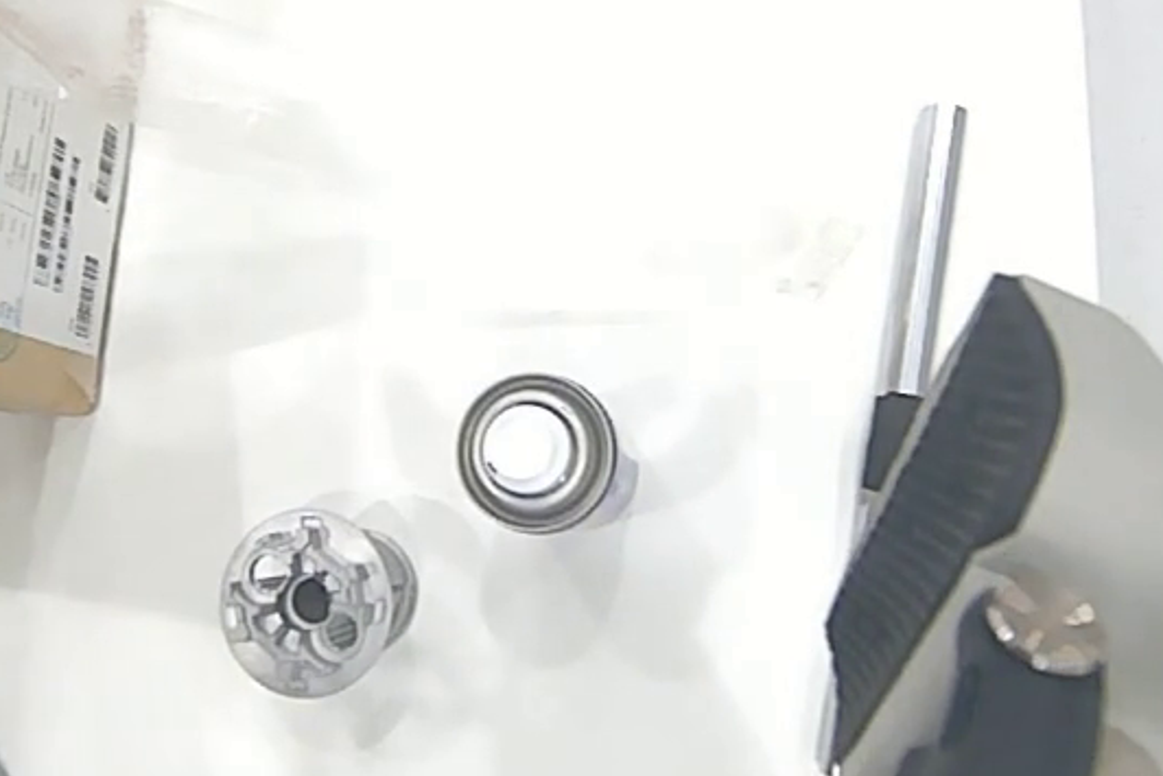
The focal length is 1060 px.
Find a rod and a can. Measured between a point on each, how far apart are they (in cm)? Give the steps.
Rod: at (919, 245), depth ≈ 36.2 cm
Can: at (536, 442), depth ≈ 27.8 cm
Gap across the image ≈ 14.9 cm
Depth gap = 36.2 - 27.8 = 8.4 cm
Total distance = √(gap across the image² + depth gap²) = √(14.9² + 8.4²) = 17.1 cm
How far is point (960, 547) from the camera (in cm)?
8.5
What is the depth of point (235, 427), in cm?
41.3
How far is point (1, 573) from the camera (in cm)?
42.5
